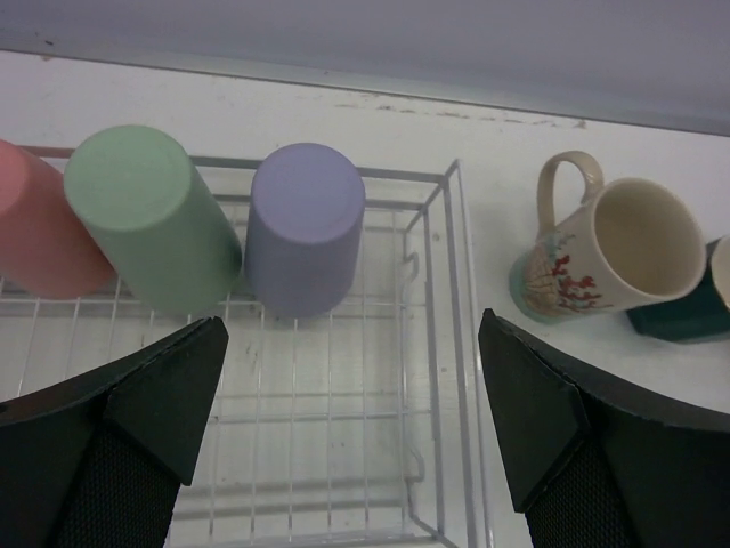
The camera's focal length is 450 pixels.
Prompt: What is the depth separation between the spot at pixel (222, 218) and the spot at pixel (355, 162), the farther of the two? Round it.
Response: 6 in

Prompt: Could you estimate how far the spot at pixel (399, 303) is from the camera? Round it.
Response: 16 in

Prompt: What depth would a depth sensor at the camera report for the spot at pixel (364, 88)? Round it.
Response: 19 in

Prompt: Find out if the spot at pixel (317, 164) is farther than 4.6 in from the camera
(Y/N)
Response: Y

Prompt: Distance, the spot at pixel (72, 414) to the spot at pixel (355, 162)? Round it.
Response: 15 in

